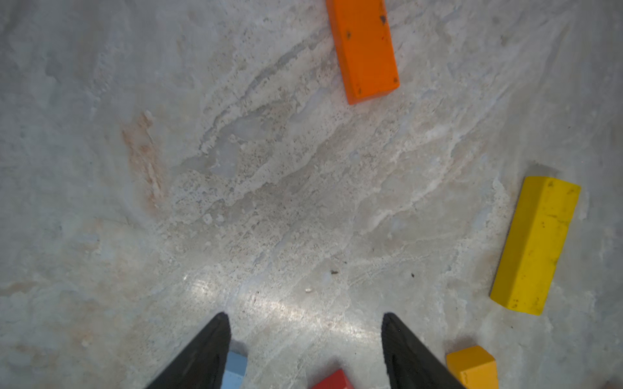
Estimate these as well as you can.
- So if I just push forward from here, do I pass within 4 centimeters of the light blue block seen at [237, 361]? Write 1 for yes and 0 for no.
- 0
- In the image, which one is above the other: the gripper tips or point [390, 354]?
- the gripper tips
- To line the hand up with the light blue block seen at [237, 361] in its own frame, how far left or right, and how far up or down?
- left 4.6 centimeters, down 6.7 centimeters
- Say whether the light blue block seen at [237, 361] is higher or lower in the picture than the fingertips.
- lower
